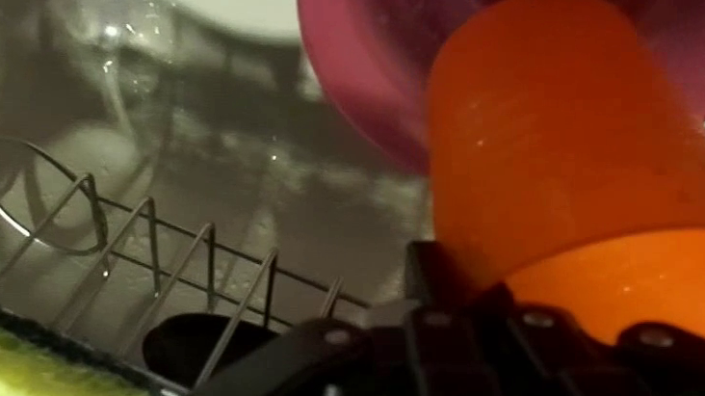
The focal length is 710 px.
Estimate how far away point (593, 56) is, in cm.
16.4
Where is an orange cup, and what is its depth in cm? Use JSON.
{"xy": [597, 210], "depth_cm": 13.4}
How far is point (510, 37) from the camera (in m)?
0.177
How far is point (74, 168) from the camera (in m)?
0.312
